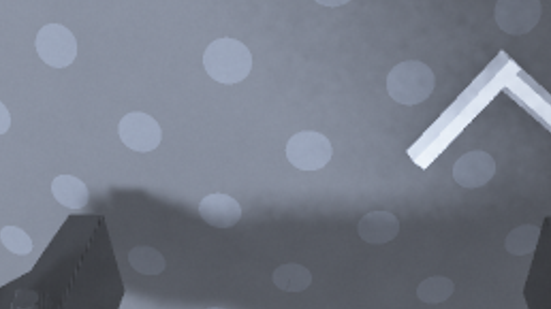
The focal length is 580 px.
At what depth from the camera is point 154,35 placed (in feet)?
0.37

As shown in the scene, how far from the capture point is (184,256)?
0.14 m

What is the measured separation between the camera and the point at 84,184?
13.3 cm

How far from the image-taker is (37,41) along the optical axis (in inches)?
4.55

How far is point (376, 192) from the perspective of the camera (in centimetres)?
12.9
